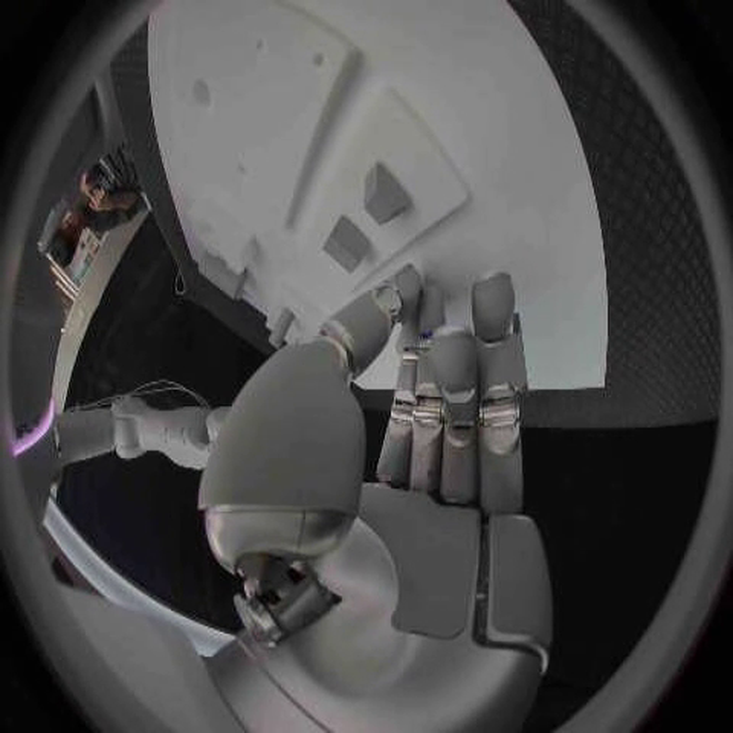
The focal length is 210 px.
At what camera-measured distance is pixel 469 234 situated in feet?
0.30

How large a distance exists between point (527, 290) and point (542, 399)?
0.463 ft

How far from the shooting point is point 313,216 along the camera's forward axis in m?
0.13

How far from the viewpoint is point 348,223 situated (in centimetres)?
10.6

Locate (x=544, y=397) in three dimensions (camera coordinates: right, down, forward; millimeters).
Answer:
(191, 27, 177)

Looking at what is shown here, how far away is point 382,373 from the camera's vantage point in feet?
1.05

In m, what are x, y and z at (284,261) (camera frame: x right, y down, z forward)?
(-0.080, -0.080, 0.179)

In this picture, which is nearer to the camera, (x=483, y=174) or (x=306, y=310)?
(x=483, y=174)

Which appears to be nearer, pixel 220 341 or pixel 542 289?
pixel 542 289

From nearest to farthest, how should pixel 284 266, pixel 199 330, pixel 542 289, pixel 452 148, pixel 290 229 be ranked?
pixel 452 148 < pixel 542 289 < pixel 290 229 < pixel 284 266 < pixel 199 330

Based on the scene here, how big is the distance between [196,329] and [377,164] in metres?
0.72

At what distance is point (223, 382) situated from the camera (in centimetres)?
58.3

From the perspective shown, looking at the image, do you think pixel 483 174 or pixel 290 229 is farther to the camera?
pixel 290 229

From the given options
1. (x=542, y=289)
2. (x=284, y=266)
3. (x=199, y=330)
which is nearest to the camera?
(x=542, y=289)

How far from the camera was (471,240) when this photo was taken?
0.308ft

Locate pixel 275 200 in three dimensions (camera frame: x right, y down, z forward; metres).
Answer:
(-0.062, -0.089, 0.113)

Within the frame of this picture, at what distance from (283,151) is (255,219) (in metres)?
0.07

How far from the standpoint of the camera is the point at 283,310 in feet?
0.74

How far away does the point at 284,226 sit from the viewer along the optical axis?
13.4cm

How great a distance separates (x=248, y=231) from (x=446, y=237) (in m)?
0.17

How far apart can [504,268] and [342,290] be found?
4.84 inches

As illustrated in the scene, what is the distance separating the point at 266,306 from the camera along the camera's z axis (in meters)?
0.29

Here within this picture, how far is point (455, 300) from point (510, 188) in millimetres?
70
